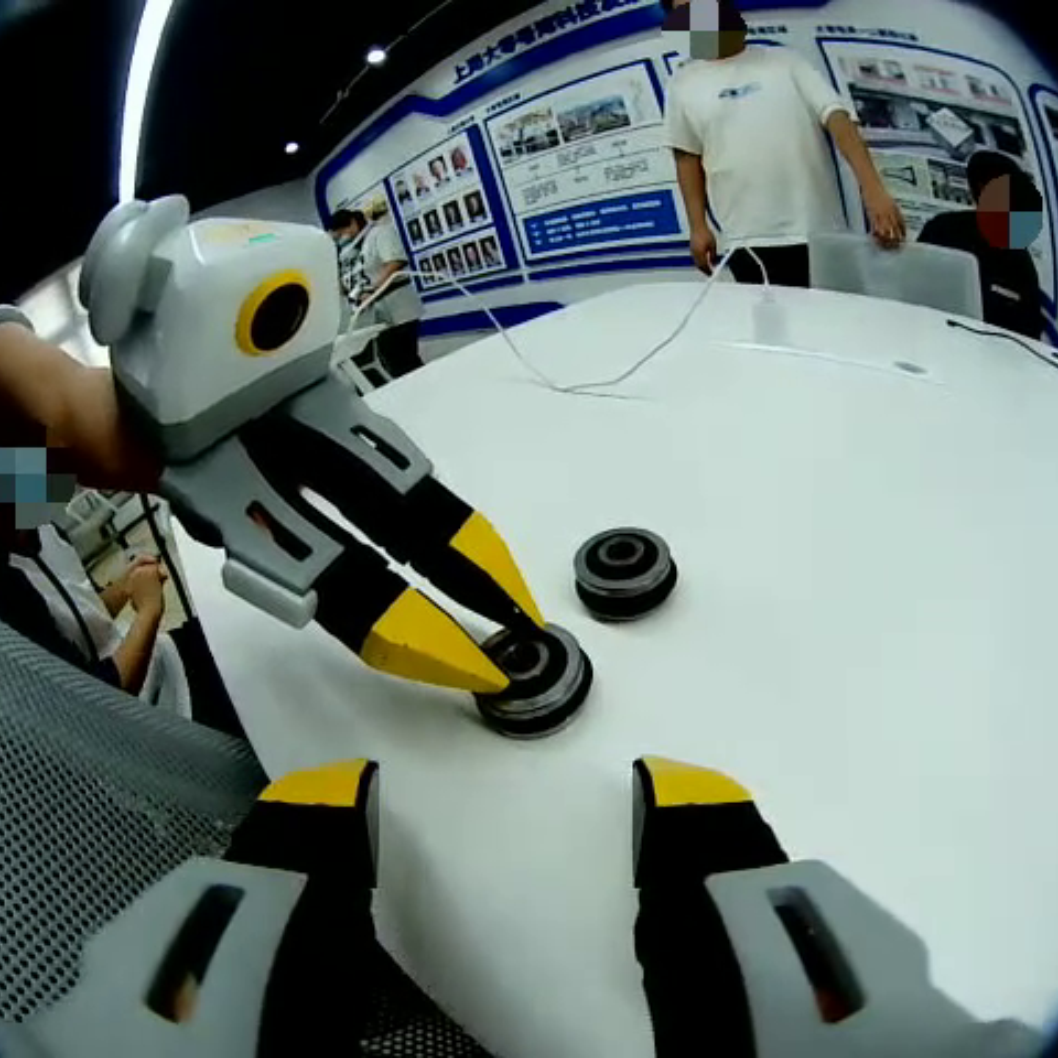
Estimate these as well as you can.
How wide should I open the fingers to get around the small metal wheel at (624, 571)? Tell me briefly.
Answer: Approximately 4.2 cm.
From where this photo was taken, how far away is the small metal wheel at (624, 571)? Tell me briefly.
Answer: Depth: 18.6 cm.
